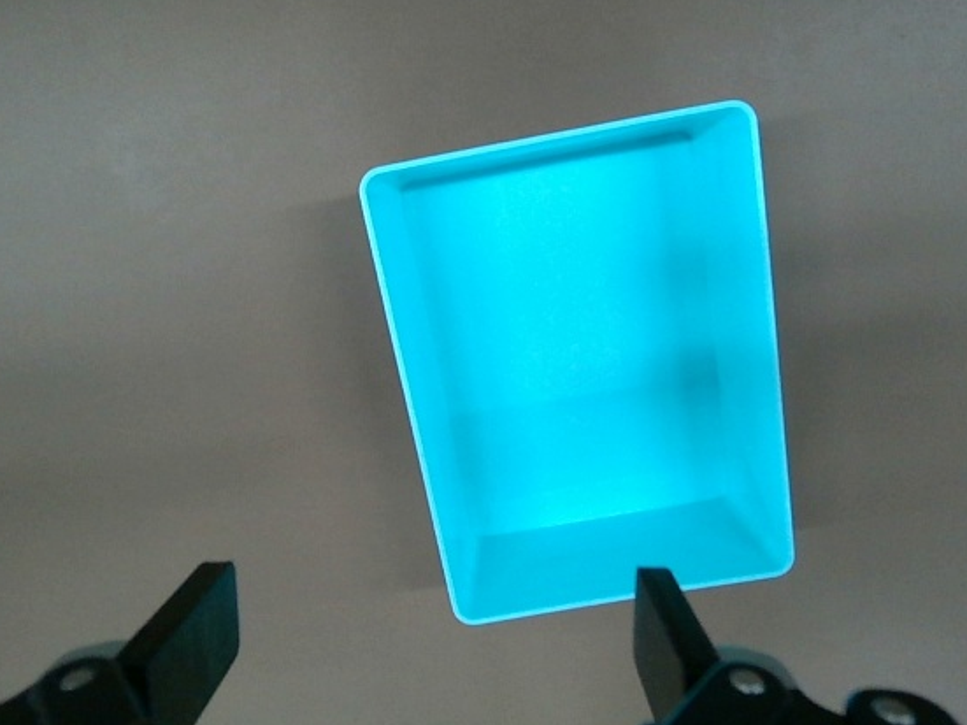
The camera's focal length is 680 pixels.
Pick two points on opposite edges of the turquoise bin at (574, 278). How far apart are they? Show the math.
Physical size ≈ 20.9 cm
Opposite edges: (404, 396), (775, 334)
Apparent size = sqrt((775 - 404)^2 + (396 - 334)^2) = 376 px
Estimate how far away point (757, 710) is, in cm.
9.8
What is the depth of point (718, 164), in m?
0.399
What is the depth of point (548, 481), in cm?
49.1
